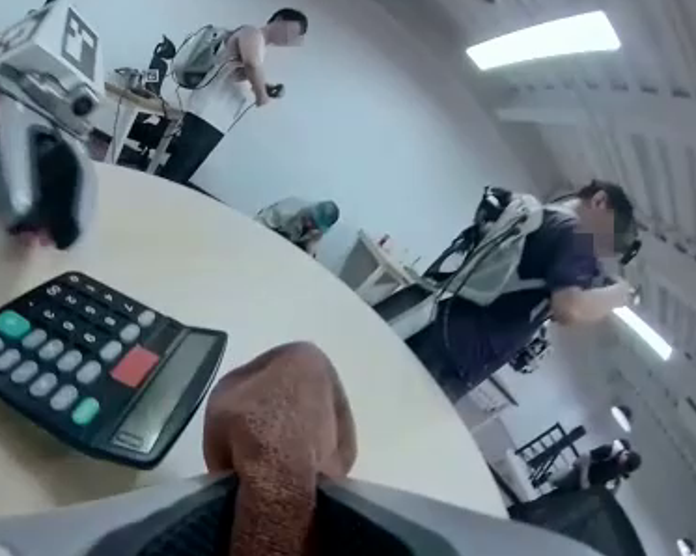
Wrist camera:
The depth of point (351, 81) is 2.7 meters.
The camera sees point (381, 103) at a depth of 2.9 meters.
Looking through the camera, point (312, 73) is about 2.6 meters away.
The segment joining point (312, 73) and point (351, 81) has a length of 0.4 meters.
